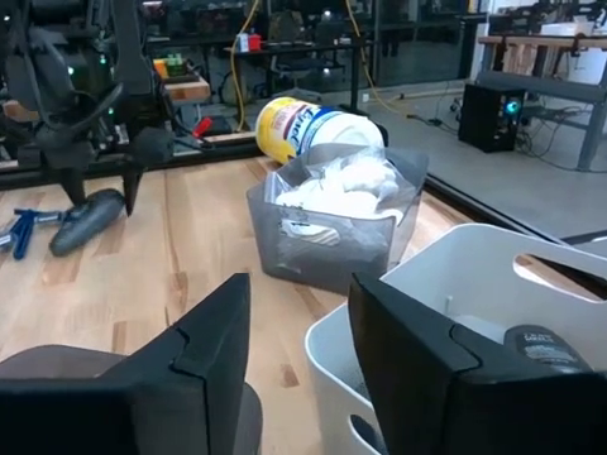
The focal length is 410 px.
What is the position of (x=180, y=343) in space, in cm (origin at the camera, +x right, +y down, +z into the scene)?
(-2.0, 1.9, 6.6)

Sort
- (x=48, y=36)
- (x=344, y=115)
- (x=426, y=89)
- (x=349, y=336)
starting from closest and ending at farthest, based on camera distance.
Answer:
(x=349, y=336), (x=48, y=36), (x=344, y=115), (x=426, y=89)

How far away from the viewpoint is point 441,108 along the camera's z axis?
186.45 inches

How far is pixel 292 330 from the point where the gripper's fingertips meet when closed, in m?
0.237

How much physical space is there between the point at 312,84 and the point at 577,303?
15.368ft

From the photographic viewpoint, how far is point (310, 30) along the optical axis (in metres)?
4.200

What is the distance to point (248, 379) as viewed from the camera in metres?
0.292

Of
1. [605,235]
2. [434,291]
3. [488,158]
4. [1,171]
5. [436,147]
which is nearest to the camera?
[434,291]

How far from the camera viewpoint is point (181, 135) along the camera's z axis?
0.773m

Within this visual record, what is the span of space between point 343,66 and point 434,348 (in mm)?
4948

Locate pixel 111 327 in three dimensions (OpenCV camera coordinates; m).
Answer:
(-0.164, 0.086, 0.339)

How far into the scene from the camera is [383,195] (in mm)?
467

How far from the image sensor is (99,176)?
0.682m

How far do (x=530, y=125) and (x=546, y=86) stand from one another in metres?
0.455

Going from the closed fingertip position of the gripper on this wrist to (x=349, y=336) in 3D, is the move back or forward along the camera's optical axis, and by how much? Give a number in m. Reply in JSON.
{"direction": "forward", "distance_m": 0.134}

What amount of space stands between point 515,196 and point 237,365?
3041 millimetres

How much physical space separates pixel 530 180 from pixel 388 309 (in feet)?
11.037

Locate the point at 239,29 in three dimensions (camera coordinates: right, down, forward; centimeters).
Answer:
(-60.0, -184.6, 378.0)

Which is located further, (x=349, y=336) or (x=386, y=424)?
(x=349, y=336)

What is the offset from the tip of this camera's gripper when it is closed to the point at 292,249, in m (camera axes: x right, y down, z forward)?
(-0.012, 0.002, 0.263)

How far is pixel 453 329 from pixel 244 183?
57.9cm

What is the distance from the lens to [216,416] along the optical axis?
0.213ft

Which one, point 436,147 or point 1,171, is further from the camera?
point 436,147

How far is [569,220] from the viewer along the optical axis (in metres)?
2.454

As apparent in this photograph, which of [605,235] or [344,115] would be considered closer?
[344,115]

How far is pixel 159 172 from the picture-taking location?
2.281ft

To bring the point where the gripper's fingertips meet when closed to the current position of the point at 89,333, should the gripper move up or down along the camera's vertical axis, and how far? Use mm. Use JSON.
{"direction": "down", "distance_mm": 71}
